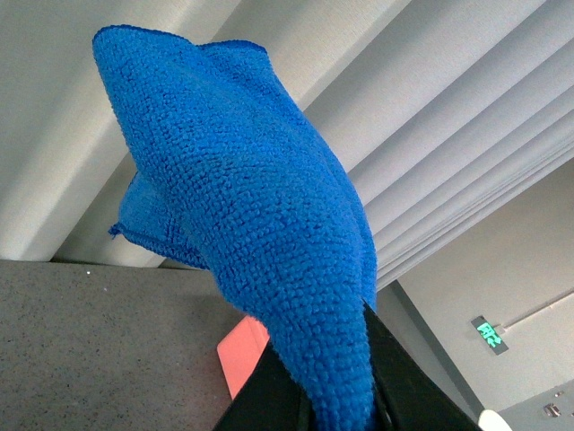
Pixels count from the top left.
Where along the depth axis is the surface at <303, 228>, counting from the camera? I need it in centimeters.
7.6

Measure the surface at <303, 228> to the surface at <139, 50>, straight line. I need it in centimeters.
7.6

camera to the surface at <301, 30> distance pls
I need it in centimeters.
35.1

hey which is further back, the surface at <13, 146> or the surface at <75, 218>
surface at <75, 218>

